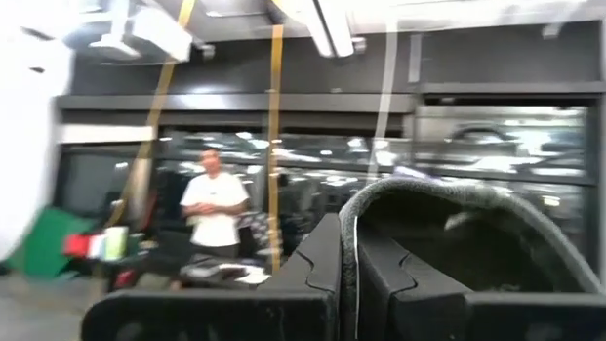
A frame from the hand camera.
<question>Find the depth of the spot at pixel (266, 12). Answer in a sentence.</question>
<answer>I'd say 10.7 feet.</answer>
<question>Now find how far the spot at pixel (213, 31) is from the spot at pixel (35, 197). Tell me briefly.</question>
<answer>approx 11.6 feet</answer>
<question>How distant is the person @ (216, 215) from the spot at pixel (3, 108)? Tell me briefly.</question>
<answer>11.0 feet or so.</answer>
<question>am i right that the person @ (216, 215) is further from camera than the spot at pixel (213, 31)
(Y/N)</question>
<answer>N.</answer>
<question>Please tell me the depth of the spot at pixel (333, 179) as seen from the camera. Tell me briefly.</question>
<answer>About 11.5 feet from the camera.</answer>
